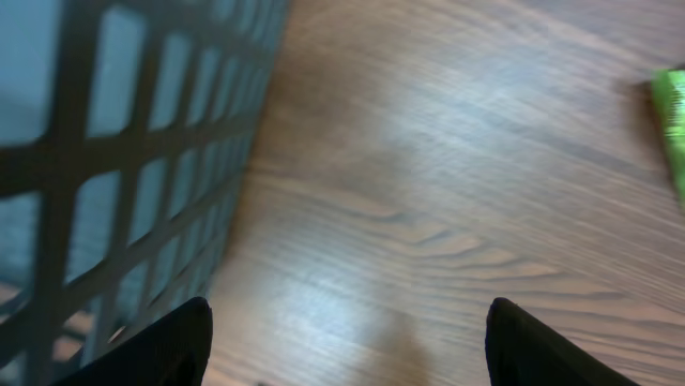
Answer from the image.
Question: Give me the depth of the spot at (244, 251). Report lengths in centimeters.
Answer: It's 28.8 cm away.

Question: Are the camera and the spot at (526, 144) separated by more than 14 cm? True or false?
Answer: True.

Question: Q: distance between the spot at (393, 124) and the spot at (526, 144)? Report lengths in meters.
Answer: Best guess: 0.096 m.

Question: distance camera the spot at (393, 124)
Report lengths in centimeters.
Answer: Depth: 25.5 cm.

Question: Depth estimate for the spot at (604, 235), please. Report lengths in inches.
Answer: That's 10.1 in.

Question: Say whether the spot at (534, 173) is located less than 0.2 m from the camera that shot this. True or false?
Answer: False.

